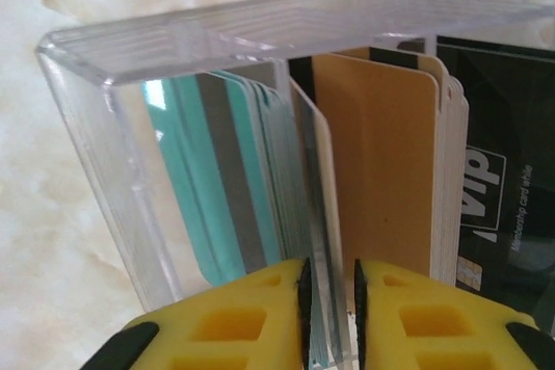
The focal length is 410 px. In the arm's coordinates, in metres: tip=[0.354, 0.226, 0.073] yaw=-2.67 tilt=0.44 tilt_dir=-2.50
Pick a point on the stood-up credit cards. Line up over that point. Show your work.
Stood-up credit cards: pixel (378, 173)
Where the gripper would land: (334, 279)
Error right in the image ≈ 0.014 m
Error up in the image ≈ 0.021 m
Image right, in the arm's axes = (cos(yaw), sin(yaw)) = (cos(-2.67), sin(-2.67)) = (-0.891, -0.454)
Image up, in the arm's axes = (-sin(yaw), cos(yaw)) = (0.454, -0.891)
Move = error right × image right + error up × image up = 0.014 × (-0.891, -0.454) + 0.021 × (0.454, -0.891) = (-0.003, -0.025) m
Target = tip + move = (0.354, 0.226) + (-0.003, -0.025) = (0.351, 0.201) m
Distance to move = √((-0.003)² + (-0.025)²) = 0.025 m
Already lined up (within 0.02 m)? 0.025 ≥ 0.02, so no
